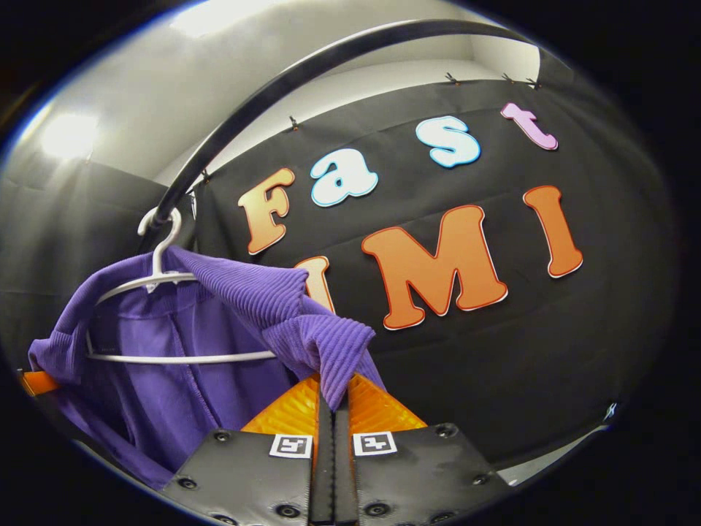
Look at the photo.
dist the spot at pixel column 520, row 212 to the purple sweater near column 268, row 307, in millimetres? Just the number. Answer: 760
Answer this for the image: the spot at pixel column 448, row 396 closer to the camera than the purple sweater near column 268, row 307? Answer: no
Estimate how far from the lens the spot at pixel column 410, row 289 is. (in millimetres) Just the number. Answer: 663
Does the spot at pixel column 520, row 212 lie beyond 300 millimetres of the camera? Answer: yes
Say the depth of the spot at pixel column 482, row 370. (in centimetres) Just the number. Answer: 56.6
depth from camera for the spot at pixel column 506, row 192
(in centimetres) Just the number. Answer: 59.5
